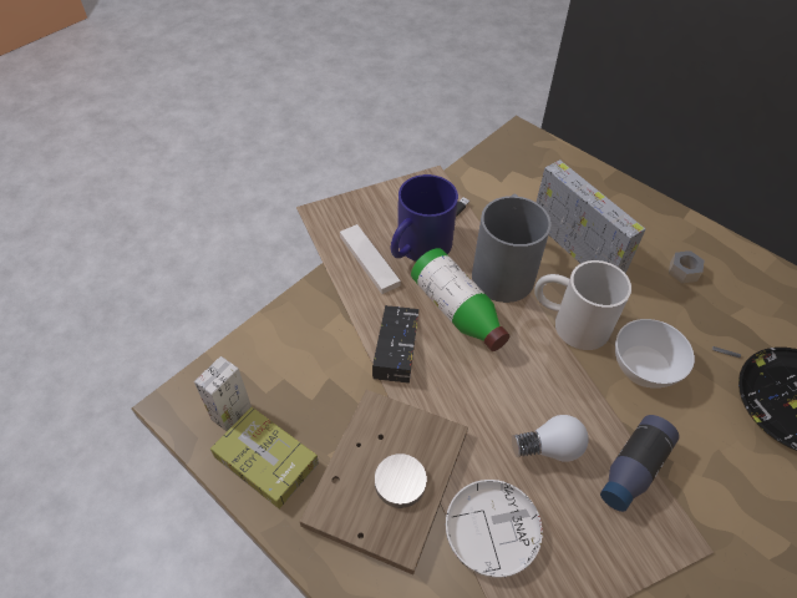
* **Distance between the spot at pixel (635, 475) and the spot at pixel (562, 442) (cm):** 8.0
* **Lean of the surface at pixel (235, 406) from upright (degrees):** 0
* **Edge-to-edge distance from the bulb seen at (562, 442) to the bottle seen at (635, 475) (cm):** 3.0
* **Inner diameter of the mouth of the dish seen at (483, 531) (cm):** 9.5
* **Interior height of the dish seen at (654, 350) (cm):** 3.5
